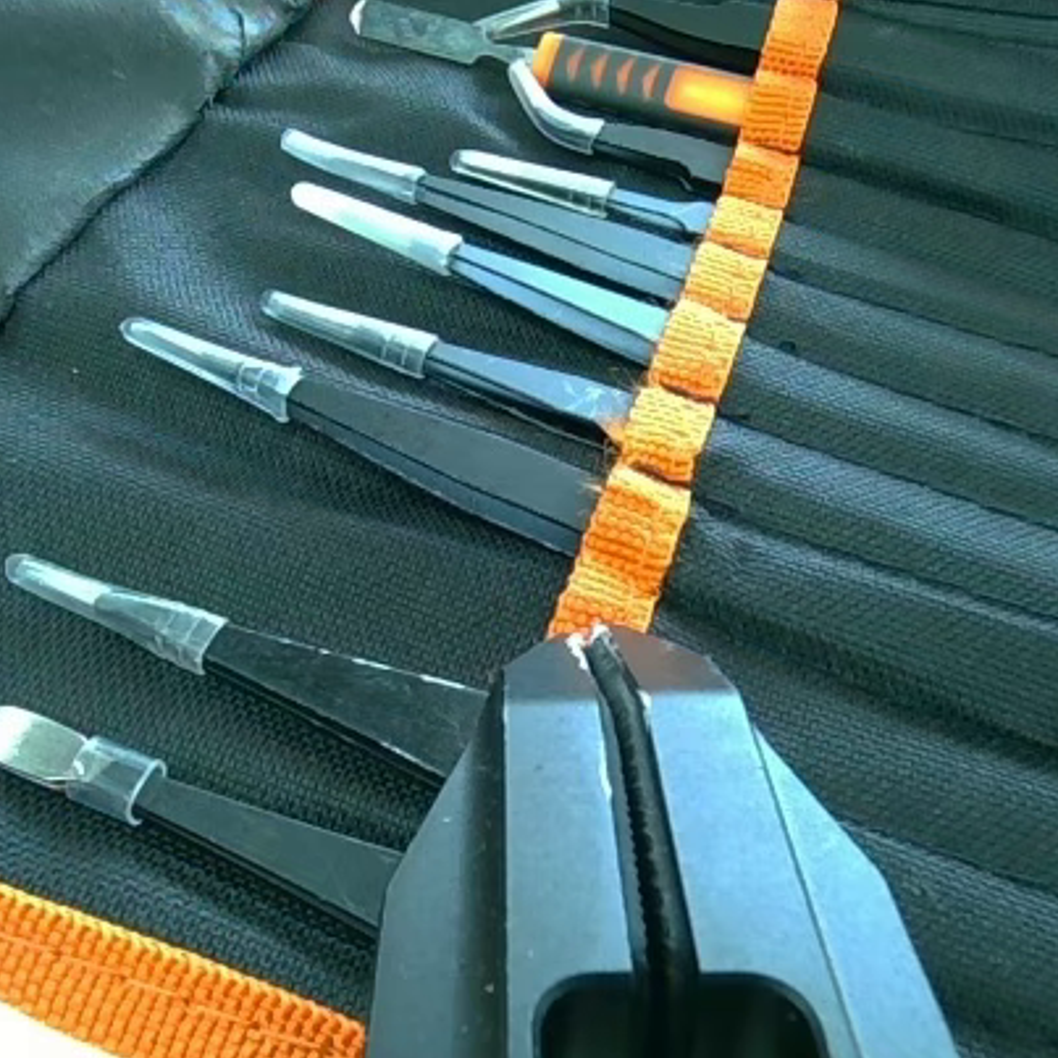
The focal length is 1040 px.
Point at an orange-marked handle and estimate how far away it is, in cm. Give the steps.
Location: (586, 74)
Edges: (535, 63), (745, 110)
Size in the image = sqrt((745 - 535)**2 + (110 - 63)**2) = 215 px
Actual size ~ 3.7 cm
Distance = focal length * actual size / size in the image = 1040 * 3.7 / 215 = 17.9 cm
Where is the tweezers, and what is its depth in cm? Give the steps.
Location: (471, 468)
Edges: (131, 318), (588, 519)
Size in the image = sqrt((588 - 131)**2 + (519 - 318)**2) = 499 px
Actual size ~ 6.5 cm
Distance = focal length * actual size / size in the image = 1040 * 6.5 / 499 = 13.5 cm
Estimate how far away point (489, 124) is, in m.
0.173
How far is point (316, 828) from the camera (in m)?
0.105
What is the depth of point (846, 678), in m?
0.117
